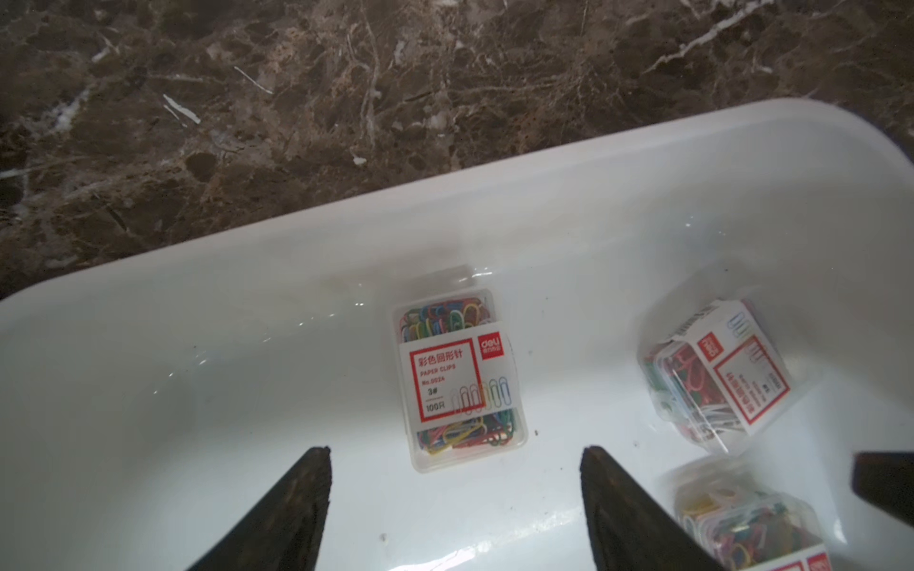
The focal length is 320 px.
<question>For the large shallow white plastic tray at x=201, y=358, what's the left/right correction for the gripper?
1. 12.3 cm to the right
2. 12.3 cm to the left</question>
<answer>2</answer>
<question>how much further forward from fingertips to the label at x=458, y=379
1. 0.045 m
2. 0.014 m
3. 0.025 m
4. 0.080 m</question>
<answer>1</answer>
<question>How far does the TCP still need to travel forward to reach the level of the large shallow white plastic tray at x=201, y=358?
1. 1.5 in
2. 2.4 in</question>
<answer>2</answer>
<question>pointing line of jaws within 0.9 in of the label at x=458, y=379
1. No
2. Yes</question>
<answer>2</answer>
